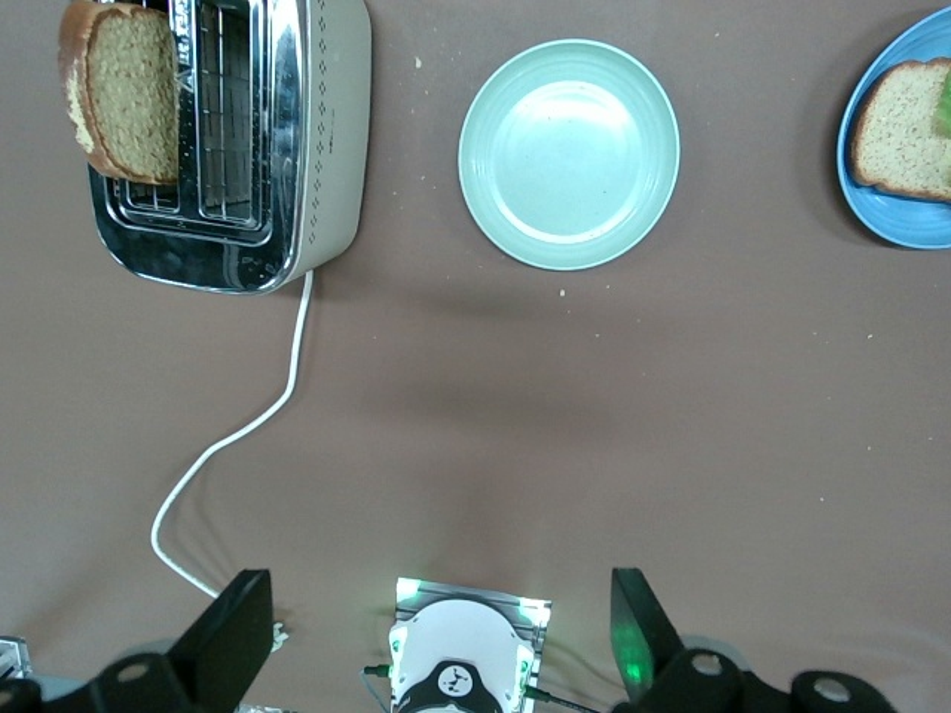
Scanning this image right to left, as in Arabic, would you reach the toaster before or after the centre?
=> After
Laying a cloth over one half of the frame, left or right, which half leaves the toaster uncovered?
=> Right
